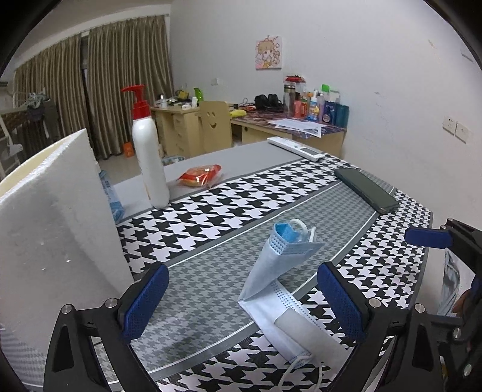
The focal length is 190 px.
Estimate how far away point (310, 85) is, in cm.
99.3
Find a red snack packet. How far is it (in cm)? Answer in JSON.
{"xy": [200, 178], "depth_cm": 32.2}
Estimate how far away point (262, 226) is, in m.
0.249
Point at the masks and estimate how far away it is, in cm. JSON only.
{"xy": [268, 270], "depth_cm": 13.3}
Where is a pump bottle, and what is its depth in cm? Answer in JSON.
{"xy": [150, 156], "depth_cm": 22.8}
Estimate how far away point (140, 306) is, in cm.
6.9
